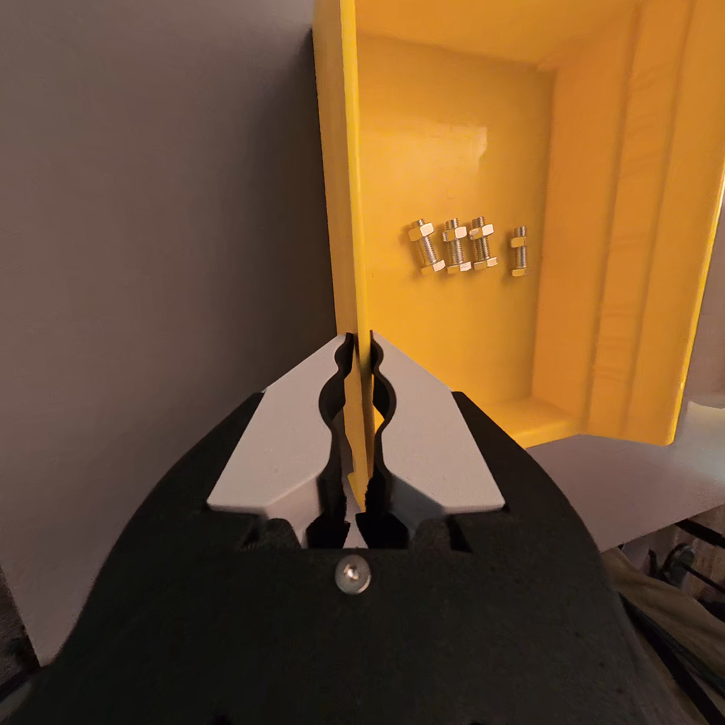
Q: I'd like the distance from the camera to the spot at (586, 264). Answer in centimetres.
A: About 21.9cm
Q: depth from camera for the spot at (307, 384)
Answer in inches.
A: About 3.9in
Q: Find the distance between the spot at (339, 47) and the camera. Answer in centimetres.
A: About 10.2cm
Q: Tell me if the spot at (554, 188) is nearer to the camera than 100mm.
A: Nope
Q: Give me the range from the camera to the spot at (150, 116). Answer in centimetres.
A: About 16.3cm
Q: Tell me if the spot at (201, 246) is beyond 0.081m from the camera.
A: Yep
